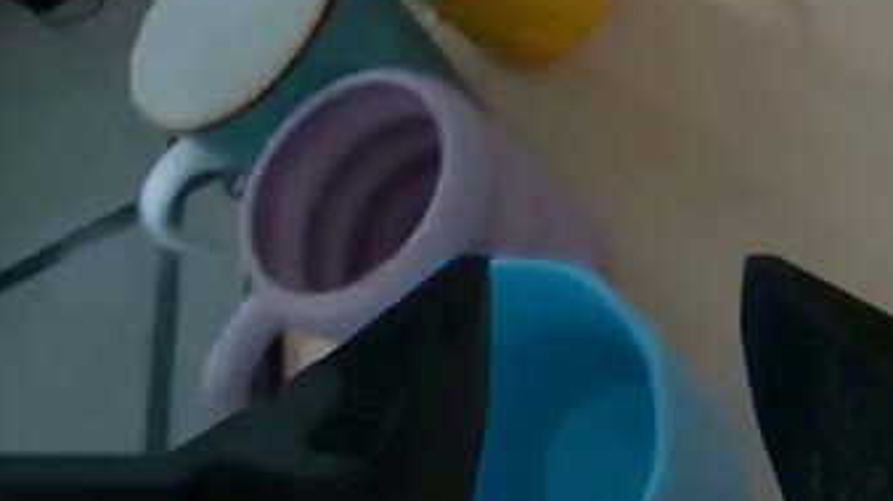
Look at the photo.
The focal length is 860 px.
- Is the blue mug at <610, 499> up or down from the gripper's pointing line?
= down
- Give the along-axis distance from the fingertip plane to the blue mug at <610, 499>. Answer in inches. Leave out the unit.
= 4.6
